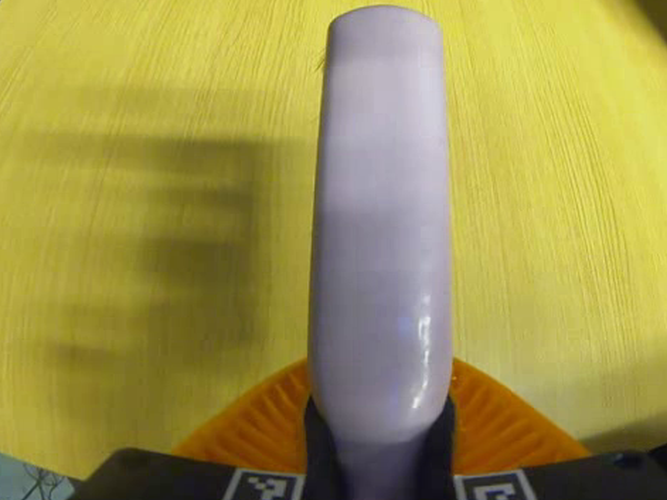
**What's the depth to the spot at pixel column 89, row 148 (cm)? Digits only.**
27.2

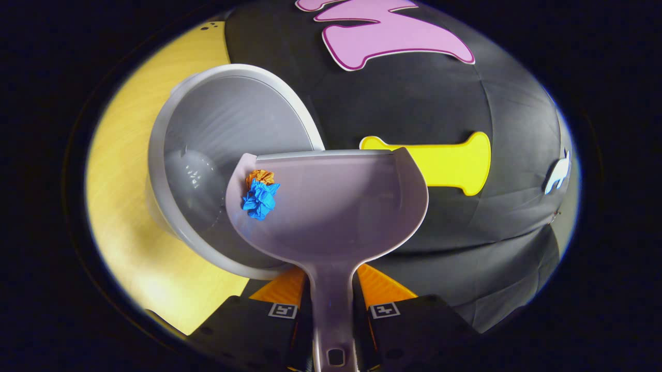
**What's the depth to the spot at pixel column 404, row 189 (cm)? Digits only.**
16.7

